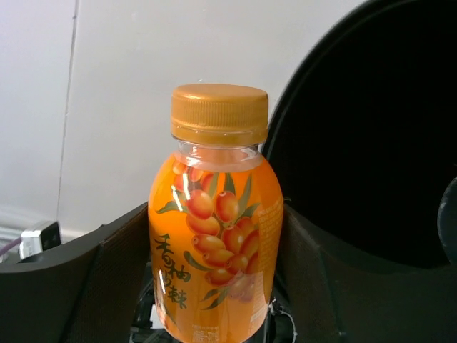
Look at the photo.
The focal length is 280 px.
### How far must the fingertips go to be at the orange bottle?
about 4.4 cm

